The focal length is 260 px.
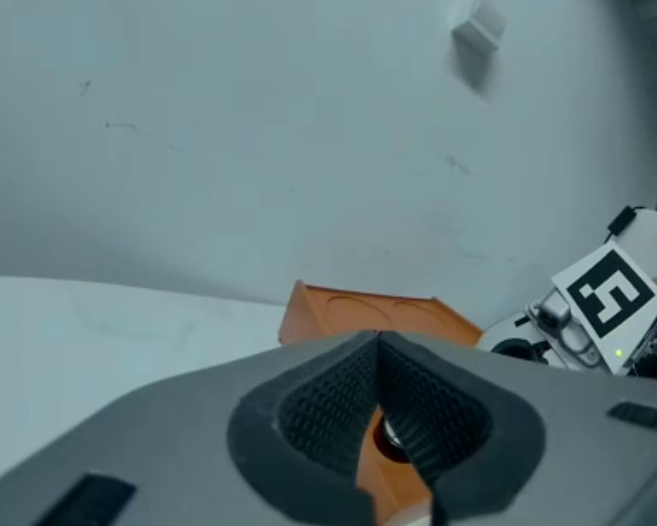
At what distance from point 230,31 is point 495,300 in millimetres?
743

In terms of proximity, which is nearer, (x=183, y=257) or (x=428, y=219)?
(x=183, y=257)

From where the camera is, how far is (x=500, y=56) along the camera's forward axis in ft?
1.11

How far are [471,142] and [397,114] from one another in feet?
0.55

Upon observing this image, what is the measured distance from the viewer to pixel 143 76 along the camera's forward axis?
0.25 m

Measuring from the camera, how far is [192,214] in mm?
333

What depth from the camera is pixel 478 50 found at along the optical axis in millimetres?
326

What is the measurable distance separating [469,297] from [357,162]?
391mm

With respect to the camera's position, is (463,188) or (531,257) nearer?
(463,188)

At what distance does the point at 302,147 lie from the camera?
0.34 meters

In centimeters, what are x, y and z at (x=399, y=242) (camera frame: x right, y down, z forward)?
(11.9, -3.3, 42.8)

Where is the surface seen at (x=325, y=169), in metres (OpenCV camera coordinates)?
(-0.007, -0.131, 0.354)

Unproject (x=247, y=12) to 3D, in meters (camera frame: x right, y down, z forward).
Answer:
(-0.124, -0.319, 0.245)

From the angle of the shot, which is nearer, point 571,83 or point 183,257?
point 183,257

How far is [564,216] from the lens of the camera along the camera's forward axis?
55.8 cm

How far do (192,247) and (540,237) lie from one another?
76.2 centimetres

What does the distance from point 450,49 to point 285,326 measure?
51.1 cm

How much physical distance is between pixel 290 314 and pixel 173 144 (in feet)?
0.85

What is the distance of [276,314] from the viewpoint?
38.7cm

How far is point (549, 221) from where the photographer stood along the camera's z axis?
21.26 inches

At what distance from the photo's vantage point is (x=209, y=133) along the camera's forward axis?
301 millimetres
